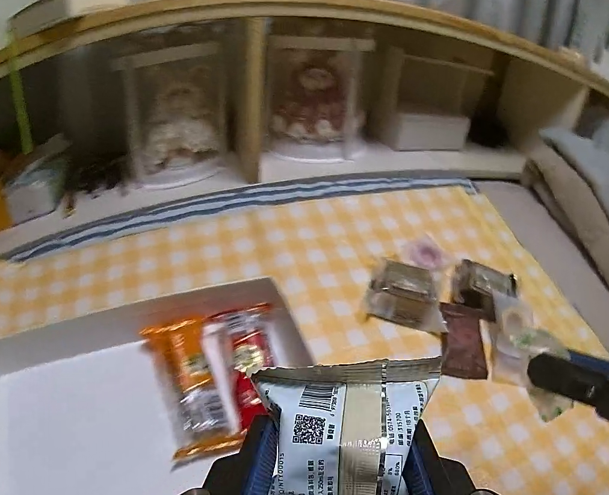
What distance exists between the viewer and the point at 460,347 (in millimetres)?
348

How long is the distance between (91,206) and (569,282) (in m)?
0.741

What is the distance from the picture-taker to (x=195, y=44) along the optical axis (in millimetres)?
441

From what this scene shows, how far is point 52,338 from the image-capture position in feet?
0.909

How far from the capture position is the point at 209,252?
0.420 metres

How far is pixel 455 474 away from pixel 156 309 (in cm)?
29.2

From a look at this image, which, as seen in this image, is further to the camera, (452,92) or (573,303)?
(452,92)

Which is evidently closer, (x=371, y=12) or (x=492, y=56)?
(x=371, y=12)

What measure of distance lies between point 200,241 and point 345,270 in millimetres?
173

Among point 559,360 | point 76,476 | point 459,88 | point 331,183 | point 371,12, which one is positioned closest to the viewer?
point 559,360

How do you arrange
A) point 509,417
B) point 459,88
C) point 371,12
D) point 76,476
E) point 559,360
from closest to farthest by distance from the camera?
point 559,360 → point 76,476 → point 509,417 → point 371,12 → point 459,88

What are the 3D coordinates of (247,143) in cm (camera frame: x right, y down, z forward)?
(-8.0, -14.8, 50.3)

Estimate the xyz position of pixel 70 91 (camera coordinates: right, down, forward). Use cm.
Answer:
(-44.1, -32.3, 56.3)

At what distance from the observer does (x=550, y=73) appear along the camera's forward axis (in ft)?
2.150

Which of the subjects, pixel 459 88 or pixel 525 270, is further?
pixel 459 88

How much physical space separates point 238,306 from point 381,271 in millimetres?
153

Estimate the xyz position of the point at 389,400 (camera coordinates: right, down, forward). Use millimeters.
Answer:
(24, 42, 96)

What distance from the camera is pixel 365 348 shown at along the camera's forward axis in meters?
0.345

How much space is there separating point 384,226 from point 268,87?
0.303 m

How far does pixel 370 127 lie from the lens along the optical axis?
716 millimetres

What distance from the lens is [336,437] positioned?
87 millimetres

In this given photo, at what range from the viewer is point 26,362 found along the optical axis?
0.896 ft

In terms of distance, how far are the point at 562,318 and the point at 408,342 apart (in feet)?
0.764
